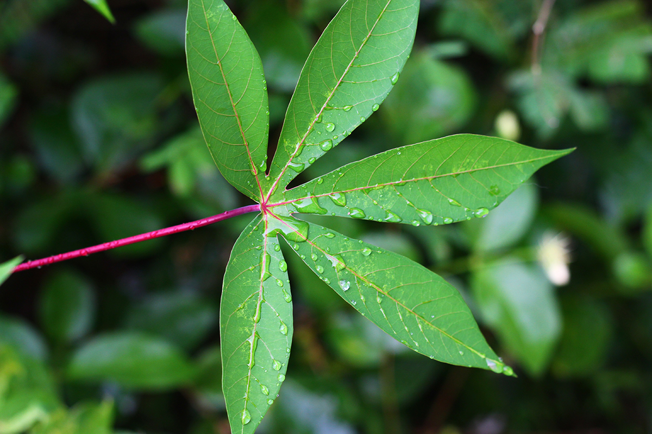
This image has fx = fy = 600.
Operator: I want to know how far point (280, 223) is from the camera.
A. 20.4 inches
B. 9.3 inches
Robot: B
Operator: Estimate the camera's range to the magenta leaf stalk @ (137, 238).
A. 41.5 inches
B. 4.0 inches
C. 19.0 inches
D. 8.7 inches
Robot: D
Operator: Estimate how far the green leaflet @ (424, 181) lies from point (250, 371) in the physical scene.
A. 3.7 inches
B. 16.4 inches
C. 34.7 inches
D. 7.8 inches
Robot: A
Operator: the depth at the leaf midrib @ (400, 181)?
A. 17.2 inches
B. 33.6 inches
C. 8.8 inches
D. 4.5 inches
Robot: C
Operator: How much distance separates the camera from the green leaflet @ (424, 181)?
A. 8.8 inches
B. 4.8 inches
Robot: A
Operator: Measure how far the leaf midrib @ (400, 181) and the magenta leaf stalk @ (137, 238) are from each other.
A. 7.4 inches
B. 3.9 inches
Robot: B
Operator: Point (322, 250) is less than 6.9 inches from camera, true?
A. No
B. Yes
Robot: A
